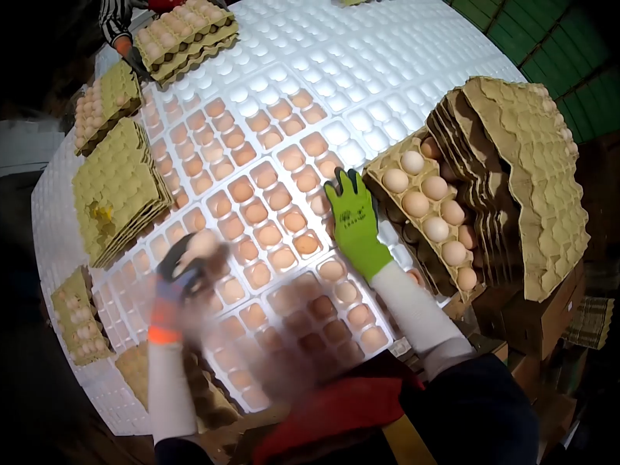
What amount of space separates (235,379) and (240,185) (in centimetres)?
43.5

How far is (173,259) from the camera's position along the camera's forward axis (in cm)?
32.2

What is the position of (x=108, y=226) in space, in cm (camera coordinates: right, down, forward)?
(-45.7, -1.3, 39.6)

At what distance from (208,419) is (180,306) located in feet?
1.14

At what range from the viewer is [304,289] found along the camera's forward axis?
1.603ft

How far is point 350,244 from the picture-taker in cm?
38.0

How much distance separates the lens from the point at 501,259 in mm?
255

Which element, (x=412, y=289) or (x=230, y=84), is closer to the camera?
(x=412, y=289)

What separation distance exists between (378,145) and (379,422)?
498 millimetres

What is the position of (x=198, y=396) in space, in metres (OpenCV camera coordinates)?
(-0.242, 0.368, 0.392)

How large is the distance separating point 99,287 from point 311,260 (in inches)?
24.07

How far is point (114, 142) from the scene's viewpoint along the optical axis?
41.3 cm

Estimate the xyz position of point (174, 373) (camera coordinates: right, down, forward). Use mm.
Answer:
(-200, 214, 268)

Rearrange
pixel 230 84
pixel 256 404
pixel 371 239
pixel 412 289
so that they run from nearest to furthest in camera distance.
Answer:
pixel 412 289, pixel 371 239, pixel 256 404, pixel 230 84

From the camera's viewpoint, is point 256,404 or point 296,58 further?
point 296,58

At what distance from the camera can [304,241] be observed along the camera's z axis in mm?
491

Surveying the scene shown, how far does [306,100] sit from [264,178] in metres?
0.23

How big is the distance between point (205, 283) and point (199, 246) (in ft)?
0.57

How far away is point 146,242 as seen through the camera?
1.550ft

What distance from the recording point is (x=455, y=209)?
12.70 inches

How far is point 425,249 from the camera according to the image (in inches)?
15.73

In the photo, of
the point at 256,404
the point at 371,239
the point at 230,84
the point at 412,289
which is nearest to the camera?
the point at 412,289
